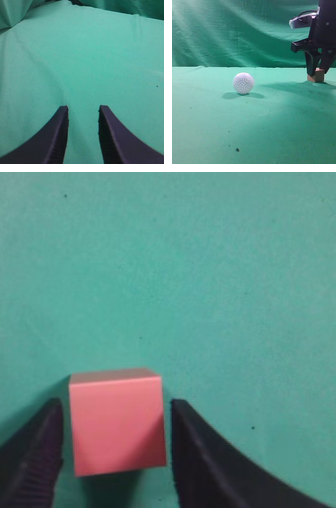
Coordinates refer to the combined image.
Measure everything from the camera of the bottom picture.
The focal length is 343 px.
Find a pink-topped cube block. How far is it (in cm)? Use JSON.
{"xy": [117, 421], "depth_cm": 11.5}
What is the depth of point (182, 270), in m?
0.157
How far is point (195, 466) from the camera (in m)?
0.089
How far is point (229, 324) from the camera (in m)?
0.158
